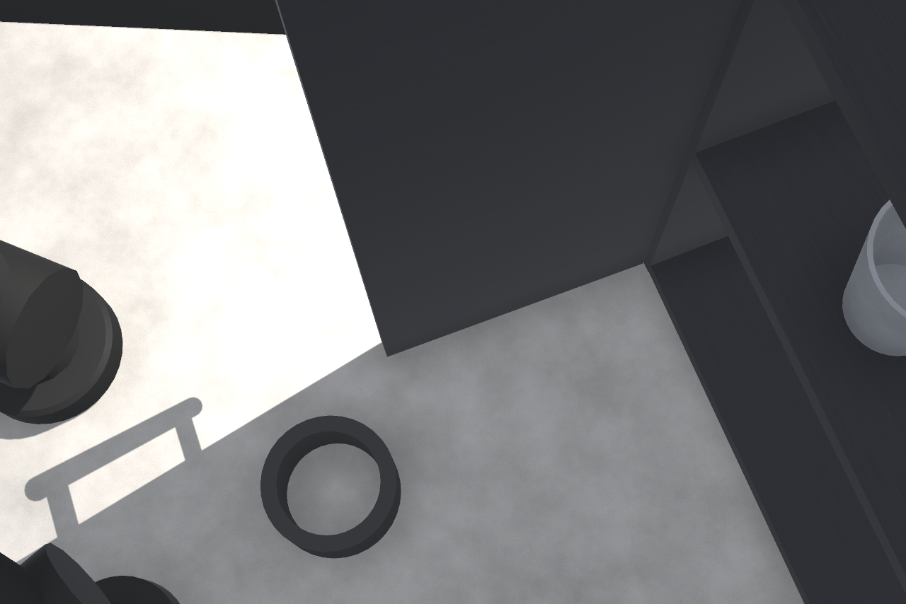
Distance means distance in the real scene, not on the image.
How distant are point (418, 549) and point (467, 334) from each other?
0.566 feet

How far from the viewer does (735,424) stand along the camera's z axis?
35.59 inches

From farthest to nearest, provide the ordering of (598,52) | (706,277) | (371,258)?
(706,277) → (371,258) → (598,52)

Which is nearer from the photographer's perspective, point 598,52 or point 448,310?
point 598,52

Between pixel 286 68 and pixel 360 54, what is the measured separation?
537 millimetres

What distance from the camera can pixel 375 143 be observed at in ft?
1.92

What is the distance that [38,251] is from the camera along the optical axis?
38.47 inches

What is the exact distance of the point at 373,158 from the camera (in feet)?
1.97

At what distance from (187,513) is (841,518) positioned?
0.49 m

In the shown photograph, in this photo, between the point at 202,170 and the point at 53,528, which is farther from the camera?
the point at 202,170

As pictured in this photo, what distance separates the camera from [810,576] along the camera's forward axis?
2.849 feet

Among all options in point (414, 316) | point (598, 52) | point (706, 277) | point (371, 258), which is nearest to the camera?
point (598, 52)

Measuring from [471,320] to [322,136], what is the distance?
389mm

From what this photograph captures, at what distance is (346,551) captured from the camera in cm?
86.3

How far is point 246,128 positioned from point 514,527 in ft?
1.32

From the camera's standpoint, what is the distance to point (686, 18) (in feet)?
1.91

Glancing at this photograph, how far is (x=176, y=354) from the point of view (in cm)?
94.7

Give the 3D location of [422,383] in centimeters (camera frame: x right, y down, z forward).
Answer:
(-2.4, 6.4, 93.4)

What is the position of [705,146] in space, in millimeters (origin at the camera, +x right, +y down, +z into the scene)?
(157, -97, 739)

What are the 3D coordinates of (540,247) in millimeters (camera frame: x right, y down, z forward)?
(61, -38, 827)

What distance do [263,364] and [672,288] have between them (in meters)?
0.33

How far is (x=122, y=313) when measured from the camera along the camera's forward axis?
0.96 metres
